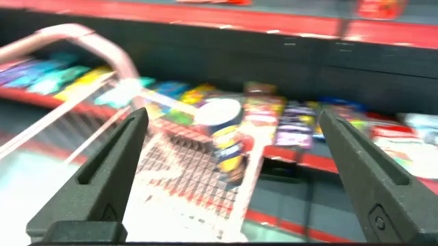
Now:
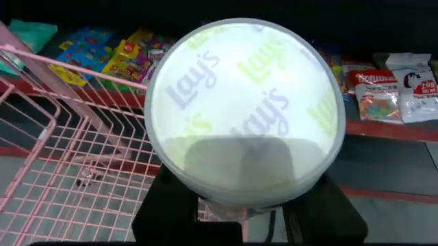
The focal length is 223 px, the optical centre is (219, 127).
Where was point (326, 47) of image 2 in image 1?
[352, 106]
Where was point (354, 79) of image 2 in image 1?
[375, 132]
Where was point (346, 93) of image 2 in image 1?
hidden
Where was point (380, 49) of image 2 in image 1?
[409, 111]
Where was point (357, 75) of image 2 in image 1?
[378, 129]
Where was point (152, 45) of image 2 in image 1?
[211, 95]
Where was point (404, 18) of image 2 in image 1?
[426, 86]
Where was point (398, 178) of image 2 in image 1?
out of view
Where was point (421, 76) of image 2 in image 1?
out of view
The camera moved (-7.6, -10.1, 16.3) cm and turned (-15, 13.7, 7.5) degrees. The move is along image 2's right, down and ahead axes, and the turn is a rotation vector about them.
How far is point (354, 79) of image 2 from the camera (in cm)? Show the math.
Same point in image 1: (375, 132)
Lens distortion: small
With the camera's turn undone = (375, 132) rotated by (15, -13.7, -7.5) degrees = (306, 60)
Shift in x = 306 - 354 = -48 px
Pixels from centre = 306 - 219 = 87 px
Depth = (focal length * move right - pixels from centre * move ahead) / shift = (223 * (-7.6) - 87 * 16.3) / (-48) = (-1694.8 - 1418.1) / (-48) = -3112.9 / (-48) = 64.9 cm
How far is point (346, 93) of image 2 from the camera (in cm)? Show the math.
Same point in image 1: hidden, so can't triangulate
Depth ~ 63.2 cm
